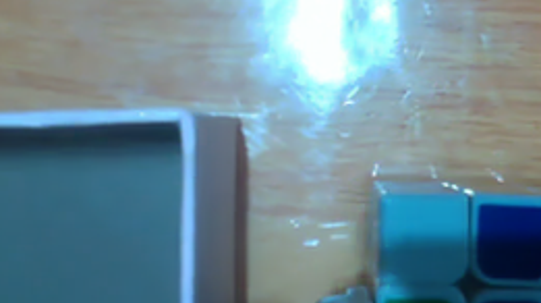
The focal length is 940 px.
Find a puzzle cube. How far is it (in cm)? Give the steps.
Pixel: (519, 235)
Opposite edges: (518, 196), (518, 285)
Apparent span = 285 − 196 = 89 px
Physical span ≈ 1.8 cm
Distance from the camera = focal length × physical span / apparent span = 940 × 1.8 / 89 = 19.0 cm
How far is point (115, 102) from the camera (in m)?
0.256
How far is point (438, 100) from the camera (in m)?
0.254
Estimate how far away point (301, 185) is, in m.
0.254
